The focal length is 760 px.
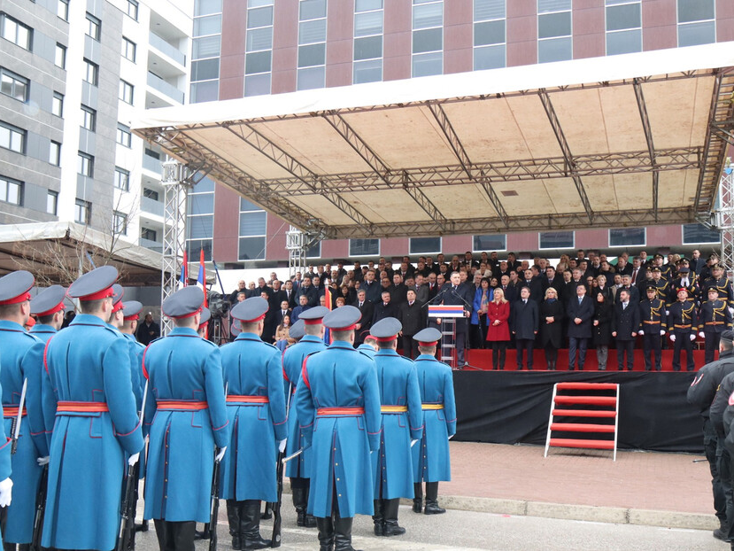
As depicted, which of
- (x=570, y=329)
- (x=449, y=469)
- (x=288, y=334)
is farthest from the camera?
(x=570, y=329)

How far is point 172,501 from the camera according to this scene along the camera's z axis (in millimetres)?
5881

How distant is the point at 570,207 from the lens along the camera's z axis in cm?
1935

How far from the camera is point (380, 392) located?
25.2 feet

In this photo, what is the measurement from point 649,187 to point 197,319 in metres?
13.8

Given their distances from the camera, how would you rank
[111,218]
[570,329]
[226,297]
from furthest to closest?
[111,218]
[226,297]
[570,329]

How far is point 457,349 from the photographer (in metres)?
15.9

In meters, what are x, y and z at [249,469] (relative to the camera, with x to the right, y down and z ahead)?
(-1.06, 1.75, 6.98)

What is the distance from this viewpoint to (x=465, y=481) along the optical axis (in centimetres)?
1017

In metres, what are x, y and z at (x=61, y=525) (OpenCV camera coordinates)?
(-2.00, 1.64, 5.11)

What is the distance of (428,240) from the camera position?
106ft

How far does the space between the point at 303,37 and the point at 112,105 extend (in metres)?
14.4

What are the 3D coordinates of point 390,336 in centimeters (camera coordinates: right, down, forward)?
(24, 63, 790)

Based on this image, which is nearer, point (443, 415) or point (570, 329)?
point (443, 415)

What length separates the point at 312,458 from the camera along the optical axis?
6761 millimetres

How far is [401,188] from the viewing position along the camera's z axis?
17.8m

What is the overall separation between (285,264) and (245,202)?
3.44m

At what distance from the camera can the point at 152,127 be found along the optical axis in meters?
14.0

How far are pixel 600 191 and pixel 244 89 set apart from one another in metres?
21.3

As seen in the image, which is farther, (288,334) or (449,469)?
(288,334)

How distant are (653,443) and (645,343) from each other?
100 inches

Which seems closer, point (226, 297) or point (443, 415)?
point (443, 415)

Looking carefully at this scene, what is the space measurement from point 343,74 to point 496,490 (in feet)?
87.8
